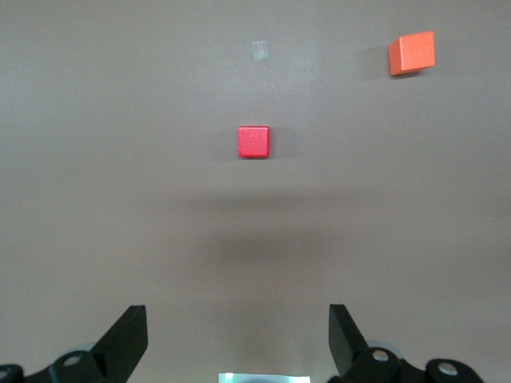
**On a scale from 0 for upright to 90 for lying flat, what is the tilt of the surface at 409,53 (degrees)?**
roughly 82 degrees

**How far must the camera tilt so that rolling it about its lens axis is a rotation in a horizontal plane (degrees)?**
roughly 13 degrees

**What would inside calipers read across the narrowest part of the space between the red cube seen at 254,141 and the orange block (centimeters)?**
roughly 21.2 cm

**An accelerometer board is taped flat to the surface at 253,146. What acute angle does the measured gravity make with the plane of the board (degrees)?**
roughly 89 degrees

